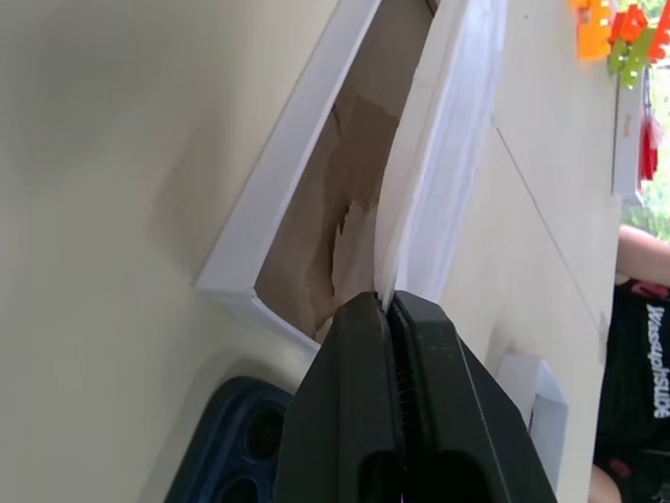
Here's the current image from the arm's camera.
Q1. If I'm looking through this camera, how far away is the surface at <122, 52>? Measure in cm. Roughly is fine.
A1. 11

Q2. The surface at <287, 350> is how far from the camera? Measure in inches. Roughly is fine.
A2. 6

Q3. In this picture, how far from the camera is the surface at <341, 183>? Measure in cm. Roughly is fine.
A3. 16

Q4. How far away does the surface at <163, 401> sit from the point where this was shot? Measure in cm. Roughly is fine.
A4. 12

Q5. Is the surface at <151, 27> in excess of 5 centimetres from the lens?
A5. Yes

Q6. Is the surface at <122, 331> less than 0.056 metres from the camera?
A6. No

